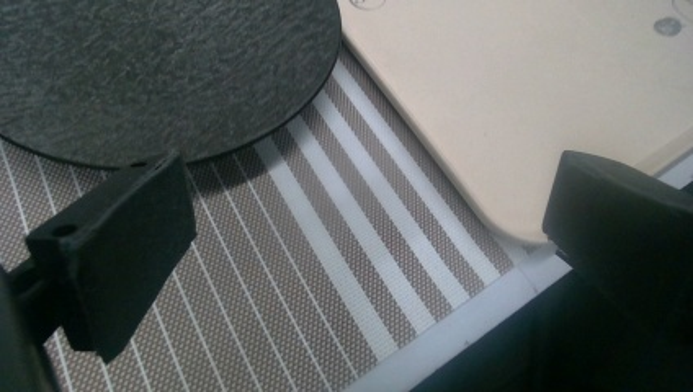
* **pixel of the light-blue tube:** not in frame
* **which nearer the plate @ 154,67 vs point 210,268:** point 210,268
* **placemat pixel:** 286,286
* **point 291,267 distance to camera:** 175 mm
